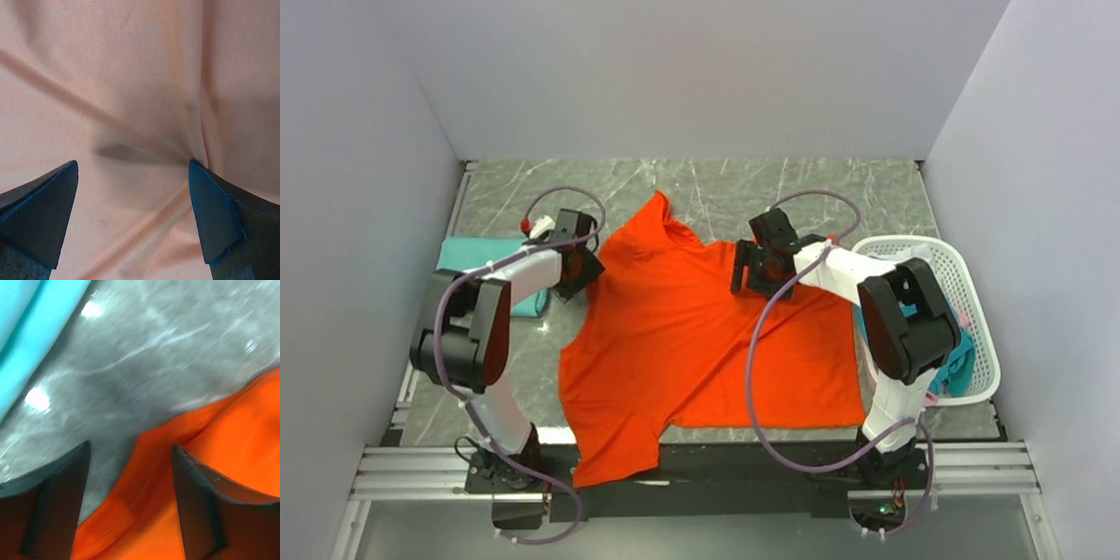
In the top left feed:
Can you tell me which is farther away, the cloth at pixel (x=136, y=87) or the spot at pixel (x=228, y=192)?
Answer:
cloth at pixel (x=136, y=87)
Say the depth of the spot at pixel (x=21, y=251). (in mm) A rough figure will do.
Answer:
81
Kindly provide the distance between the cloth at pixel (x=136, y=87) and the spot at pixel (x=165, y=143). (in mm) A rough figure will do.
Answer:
40
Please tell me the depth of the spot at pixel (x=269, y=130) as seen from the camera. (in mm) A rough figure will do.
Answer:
128
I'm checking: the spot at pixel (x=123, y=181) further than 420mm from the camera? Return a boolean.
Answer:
False
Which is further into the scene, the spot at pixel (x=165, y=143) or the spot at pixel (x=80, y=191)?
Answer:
spot at pixel (x=80, y=191)
